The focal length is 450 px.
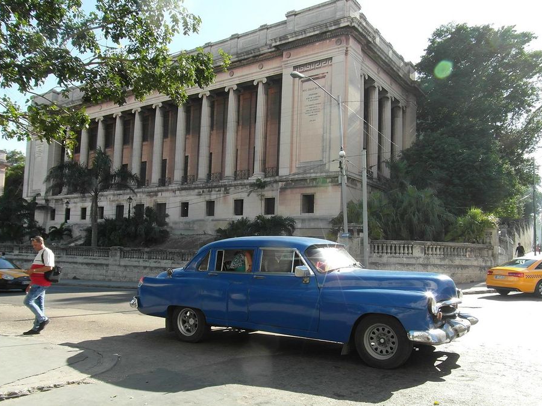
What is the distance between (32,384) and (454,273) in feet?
66.1

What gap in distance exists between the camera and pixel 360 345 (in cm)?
613

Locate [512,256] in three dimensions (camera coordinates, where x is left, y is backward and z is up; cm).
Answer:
(-2095, -3868, -464)

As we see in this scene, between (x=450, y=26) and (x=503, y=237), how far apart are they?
19.2 m

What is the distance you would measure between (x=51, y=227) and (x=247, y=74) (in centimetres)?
2298

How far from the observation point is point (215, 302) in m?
7.41

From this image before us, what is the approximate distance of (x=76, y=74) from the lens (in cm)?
994

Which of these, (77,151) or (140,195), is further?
(77,151)

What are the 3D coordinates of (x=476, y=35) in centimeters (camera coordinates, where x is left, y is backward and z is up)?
(-1690, -3682, 1384)

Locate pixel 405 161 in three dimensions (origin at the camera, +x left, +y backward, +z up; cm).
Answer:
(-1021, -3395, 315)

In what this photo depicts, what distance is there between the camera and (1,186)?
2779 inches

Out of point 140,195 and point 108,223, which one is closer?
point 108,223

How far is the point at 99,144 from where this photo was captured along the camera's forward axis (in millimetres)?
50586

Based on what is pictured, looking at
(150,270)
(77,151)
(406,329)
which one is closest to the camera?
(406,329)

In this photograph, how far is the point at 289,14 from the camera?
3521 cm

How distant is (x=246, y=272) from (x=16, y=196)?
50.9 meters

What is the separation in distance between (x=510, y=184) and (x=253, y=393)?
33127 millimetres

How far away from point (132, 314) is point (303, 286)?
659 centimetres

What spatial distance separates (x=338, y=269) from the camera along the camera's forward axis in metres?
6.81

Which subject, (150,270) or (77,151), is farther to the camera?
(77,151)

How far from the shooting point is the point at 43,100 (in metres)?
53.4

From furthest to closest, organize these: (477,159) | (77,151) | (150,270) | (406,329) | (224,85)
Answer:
1. (77,151)
2. (224,85)
3. (477,159)
4. (150,270)
5. (406,329)

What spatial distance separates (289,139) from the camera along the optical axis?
112 ft
